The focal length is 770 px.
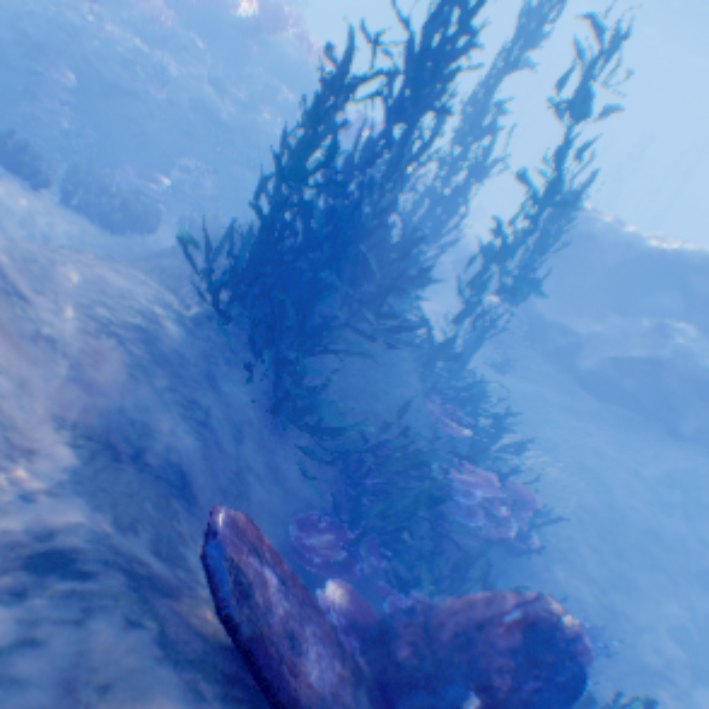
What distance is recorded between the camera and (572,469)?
1491cm

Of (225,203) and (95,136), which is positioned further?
(225,203)

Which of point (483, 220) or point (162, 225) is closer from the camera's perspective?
point (162, 225)

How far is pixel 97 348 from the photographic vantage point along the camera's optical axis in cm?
626

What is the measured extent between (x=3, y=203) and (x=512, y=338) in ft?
38.0

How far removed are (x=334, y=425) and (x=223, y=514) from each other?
5098mm

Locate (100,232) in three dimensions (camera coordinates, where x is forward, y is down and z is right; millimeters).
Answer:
(13237, -2098, -4490)

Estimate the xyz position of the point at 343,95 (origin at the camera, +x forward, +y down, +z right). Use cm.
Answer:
(836, -262, -18)

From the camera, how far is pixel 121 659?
3.40 m

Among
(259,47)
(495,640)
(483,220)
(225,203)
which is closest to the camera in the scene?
(495,640)

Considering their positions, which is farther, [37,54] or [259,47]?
[259,47]

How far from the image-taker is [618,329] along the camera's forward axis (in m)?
17.5

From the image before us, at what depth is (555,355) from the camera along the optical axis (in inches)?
718

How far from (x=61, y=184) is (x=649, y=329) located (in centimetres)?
1246

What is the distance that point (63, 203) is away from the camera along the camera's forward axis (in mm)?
13701

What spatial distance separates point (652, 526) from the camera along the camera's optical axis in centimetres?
1441

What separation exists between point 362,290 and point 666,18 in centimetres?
4676

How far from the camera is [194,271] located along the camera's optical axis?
28.2ft

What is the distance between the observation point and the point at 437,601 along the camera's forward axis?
21.4 feet

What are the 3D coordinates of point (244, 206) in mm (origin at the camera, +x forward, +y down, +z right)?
(18968, -3513, -2768)

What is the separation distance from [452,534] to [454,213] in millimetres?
6603

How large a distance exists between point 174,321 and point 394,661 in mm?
3914

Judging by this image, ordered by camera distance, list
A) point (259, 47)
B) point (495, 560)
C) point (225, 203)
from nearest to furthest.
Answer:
point (495, 560), point (225, 203), point (259, 47)
